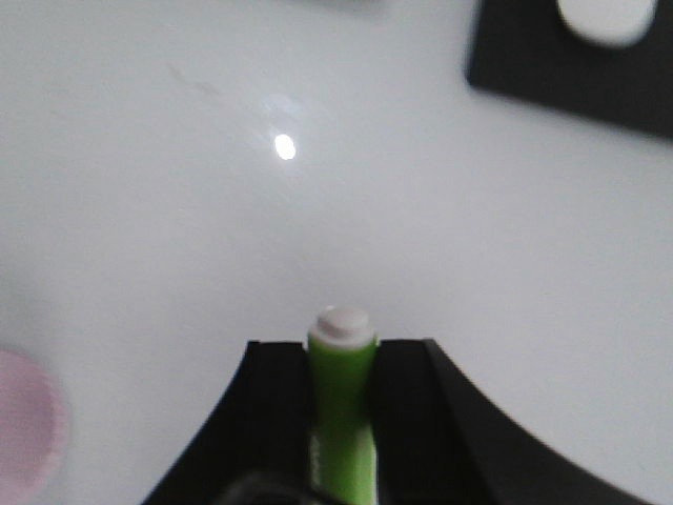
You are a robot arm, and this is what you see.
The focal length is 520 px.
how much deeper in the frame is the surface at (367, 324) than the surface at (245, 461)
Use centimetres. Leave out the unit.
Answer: 2.9
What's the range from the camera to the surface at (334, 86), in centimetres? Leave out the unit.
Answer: 32.6
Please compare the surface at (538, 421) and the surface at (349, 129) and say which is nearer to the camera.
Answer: surface at (538, 421)
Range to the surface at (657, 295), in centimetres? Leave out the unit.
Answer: 28.4
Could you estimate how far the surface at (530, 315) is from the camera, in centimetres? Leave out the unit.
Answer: 28.2
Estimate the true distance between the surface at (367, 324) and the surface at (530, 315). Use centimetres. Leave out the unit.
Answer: 20.4
